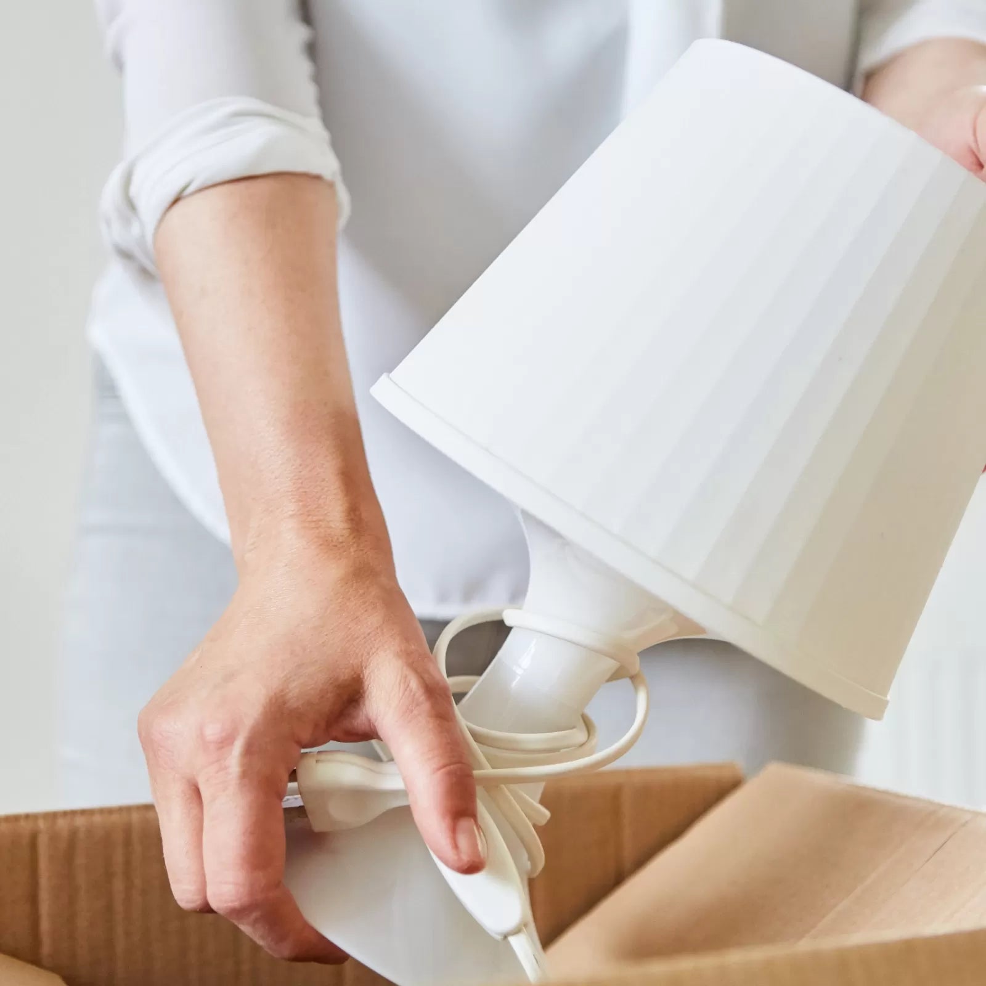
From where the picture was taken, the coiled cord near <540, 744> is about 631 mm away.
